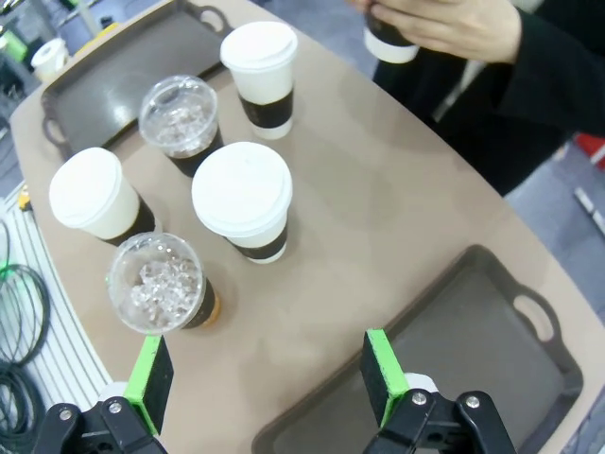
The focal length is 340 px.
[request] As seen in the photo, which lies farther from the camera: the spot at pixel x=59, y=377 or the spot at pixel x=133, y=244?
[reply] The spot at pixel x=59, y=377
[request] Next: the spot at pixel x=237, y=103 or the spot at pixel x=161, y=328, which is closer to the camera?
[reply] The spot at pixel x=161, y=328
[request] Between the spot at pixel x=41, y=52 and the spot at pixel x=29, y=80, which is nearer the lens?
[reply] The spot at pixel x=41, y=52
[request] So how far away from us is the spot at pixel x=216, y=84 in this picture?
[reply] 21.1 inches
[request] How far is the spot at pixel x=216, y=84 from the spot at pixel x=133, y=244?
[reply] 14.5 inches
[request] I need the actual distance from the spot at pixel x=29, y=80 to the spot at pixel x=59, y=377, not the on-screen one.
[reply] 84.3 inches
